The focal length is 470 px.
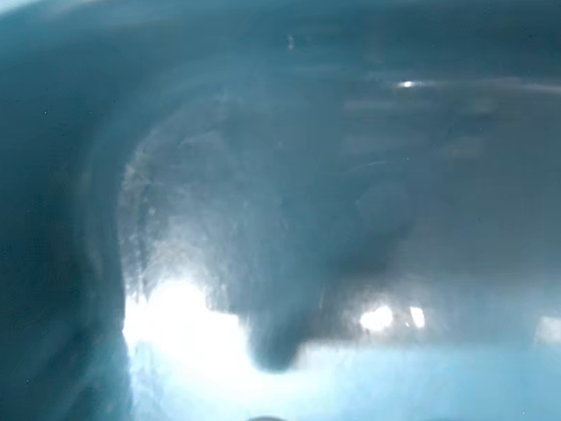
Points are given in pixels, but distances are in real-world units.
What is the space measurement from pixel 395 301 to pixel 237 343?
4.0 cm

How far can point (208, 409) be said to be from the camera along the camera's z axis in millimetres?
124

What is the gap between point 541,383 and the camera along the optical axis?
11.9 cm

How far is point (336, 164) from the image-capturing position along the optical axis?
0.340ft

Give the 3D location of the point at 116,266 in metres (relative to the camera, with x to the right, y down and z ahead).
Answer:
(-0.039, 0.012, 0.111)

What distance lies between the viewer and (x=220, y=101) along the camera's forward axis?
10.0 centimetres

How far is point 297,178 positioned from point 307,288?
0.084ft

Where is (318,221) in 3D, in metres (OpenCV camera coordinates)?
(0.008, 0.002, 0.108)

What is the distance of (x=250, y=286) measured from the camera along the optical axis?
113 millimetres

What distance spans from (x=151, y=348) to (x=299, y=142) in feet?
0.201

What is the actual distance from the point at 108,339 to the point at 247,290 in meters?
0.036

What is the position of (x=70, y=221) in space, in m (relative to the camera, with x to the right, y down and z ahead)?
(-0.046, 0.002, 0.101)

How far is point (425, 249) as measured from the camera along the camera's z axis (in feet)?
0.359

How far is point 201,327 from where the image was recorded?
11.7 centimetres

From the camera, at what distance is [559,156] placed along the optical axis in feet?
0.334

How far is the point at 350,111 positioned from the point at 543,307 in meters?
0.064

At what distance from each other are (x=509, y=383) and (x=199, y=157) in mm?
93

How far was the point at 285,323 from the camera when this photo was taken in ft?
0.381
